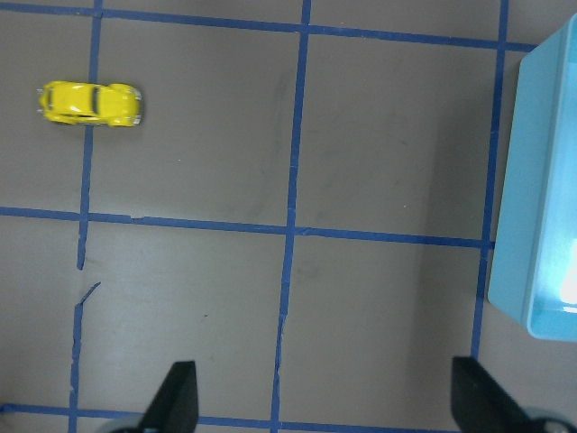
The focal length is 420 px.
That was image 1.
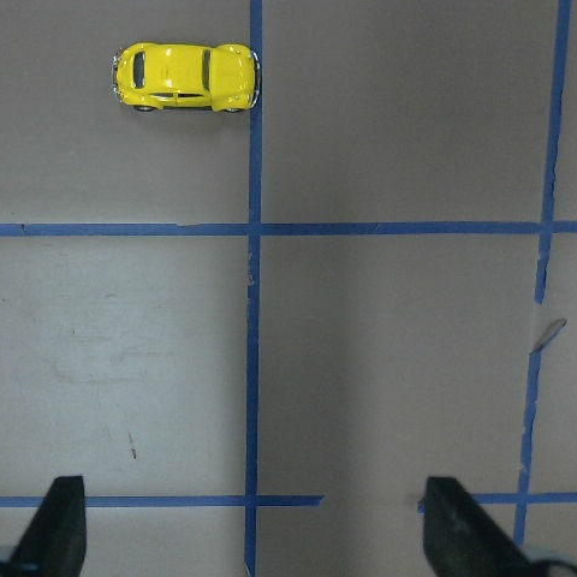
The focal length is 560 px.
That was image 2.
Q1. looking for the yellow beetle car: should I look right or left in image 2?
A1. left

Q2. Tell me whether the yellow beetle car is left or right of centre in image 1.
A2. left

